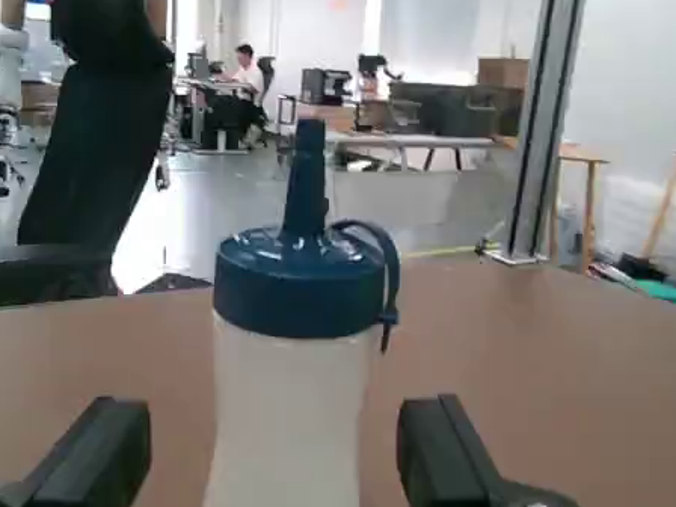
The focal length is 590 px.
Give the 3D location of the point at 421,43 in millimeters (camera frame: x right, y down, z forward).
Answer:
(772, -1954, 5330)

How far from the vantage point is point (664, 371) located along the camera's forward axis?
49.0cm

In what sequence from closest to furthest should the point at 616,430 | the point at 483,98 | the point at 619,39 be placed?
the point at 616,430 < the point at 483,98 < the point at 619,39

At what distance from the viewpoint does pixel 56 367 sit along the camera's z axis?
0.408m

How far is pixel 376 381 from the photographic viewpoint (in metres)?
0.436

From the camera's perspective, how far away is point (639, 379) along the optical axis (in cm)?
47.4

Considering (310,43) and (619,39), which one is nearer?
(619,39)

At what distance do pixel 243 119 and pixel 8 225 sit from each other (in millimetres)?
3257

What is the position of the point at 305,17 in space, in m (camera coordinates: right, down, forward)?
(-0.348, -2.527, 6.089)

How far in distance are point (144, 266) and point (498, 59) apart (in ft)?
6.637

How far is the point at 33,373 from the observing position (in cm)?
39.9

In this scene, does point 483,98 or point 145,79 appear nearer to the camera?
point 145,79

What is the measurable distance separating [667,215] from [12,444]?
3.493 metres

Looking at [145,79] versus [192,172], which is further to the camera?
[192,172]

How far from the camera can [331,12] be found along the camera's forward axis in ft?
19.408

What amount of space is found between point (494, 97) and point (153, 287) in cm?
175.6

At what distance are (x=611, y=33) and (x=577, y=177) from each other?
2.798ft

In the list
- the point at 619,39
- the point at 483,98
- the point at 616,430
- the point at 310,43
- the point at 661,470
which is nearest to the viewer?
the point at 661,470

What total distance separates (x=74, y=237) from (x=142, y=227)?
238.4cm

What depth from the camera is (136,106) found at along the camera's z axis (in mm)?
1028

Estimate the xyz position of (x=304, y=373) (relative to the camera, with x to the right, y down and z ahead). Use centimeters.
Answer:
(-1.0, 3.5, 17.5)

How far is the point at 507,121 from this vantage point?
2.812 m

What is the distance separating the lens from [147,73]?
3.386 feet
